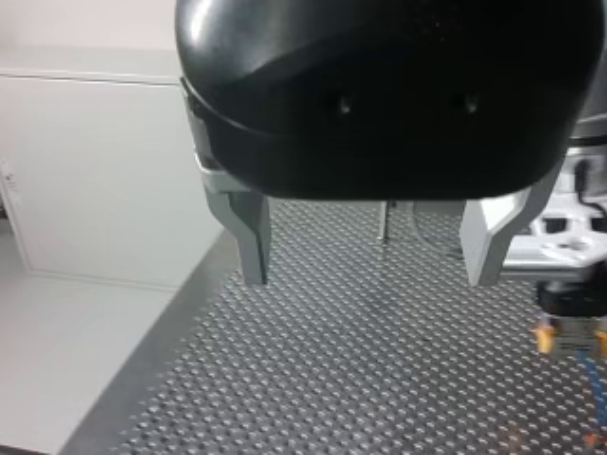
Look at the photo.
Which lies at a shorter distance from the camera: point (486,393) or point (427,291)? point (486,393)
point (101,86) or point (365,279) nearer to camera point (365,279)
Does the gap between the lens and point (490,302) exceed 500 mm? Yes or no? yes
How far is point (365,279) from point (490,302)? around 167 mm
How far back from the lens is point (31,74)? around 1587 mm
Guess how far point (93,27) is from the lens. around 1731 mm
